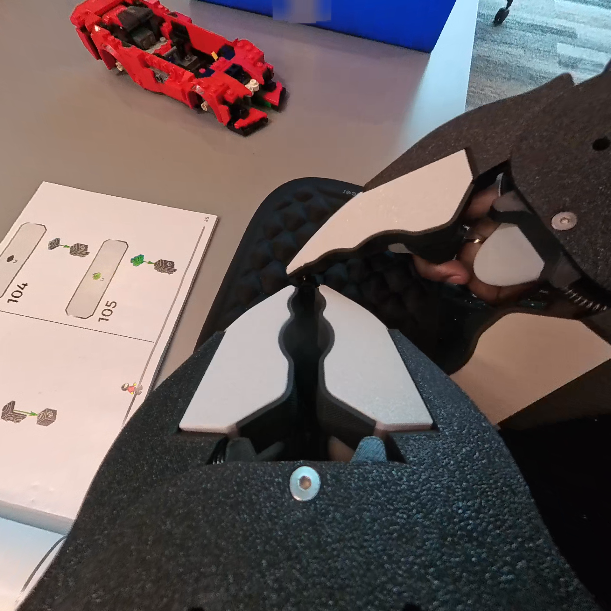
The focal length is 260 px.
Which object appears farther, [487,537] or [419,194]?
[419,194]

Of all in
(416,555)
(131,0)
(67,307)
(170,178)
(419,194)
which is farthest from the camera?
(131,0)

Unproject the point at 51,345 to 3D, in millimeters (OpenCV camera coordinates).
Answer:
(-143, 22, 145)

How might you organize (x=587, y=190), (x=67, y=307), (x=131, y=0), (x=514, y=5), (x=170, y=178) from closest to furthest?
(x=587, y=190), (x=67, y=307), (x=170, y=178), (x=131, y=0), (x=514, y=5)

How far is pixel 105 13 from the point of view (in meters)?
0.209

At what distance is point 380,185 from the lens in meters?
0.111

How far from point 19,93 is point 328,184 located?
10.83 inches

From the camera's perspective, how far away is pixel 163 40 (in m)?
0.223

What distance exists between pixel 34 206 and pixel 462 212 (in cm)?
25.9

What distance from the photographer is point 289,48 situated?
252 mm

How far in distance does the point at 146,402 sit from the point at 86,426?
0.323 ft

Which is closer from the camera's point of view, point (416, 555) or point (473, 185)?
point (416, 555)

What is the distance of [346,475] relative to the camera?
5.1 cm

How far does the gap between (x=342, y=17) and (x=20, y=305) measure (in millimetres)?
362

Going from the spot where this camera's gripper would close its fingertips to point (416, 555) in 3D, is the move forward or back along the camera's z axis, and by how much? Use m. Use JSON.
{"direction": "back", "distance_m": 0.103}

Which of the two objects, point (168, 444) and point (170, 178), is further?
point (170, 178)

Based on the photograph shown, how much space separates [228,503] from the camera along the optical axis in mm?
47

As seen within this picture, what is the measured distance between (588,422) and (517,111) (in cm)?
14.8

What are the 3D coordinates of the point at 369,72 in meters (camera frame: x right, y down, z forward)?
(0.061, -0.222, 0.244)

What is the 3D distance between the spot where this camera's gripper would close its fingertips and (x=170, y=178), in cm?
13.9

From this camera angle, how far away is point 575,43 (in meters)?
1.554

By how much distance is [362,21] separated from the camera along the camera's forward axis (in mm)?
249

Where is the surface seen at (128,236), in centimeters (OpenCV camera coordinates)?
(-11.9, -4.6, 17.2)

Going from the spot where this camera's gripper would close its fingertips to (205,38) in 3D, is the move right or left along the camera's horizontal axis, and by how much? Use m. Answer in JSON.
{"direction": "left", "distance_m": 0.084}

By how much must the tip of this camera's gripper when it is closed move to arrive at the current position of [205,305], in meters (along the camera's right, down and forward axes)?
(-0.061, 0.009, 0.013)

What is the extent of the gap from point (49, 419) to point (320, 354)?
14.3 centimetres

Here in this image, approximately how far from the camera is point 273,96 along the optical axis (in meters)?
0.214
